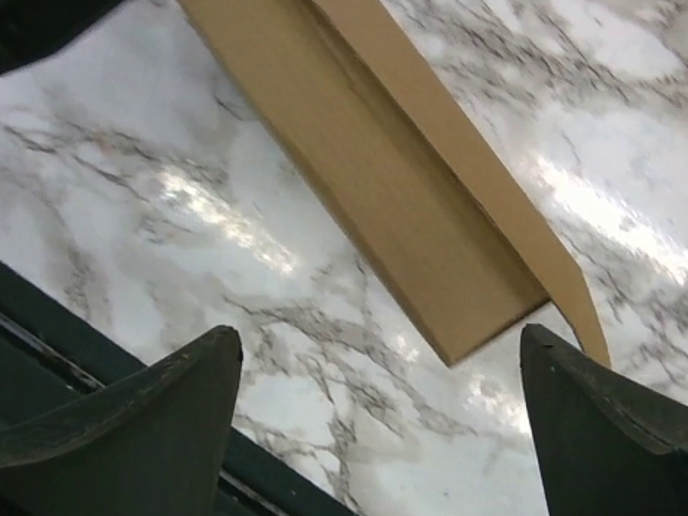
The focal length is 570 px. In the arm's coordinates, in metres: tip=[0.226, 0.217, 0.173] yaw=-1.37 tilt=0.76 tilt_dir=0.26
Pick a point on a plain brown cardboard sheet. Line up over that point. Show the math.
Plain brown cardboard sheet: at (337, 82)
Going straight down, the gripper lands at: (394, 297)
Offset right in the image ≈ -0.020 m
Offset up in the image ≈ 0.077 m
Image right, in the arm's axes = (cos(yaw), sin(yaw)) = (cos(-1.37), sin(-1.37)) = (0.199, -0.980)
Image up, in the arm's axes = (-sin(yaw), cos(yaw)) = (0.980, 0.199)
Move = offset right * image right + offset up * image up = -0.020 * (0.199, -0.980) + 0.077 * (0.980, 0.199) = (0.071, 0.035) m
Goal = tip + move = (0.226, 0.217) + (0.071, 0.035) = (0.297, 0.252) m
Distance to move = sqrt(0.071^2 + 0.035^2) = 0.079 m
Already lined up (within 0.02 m)? 0.079 >= 0.02, so no
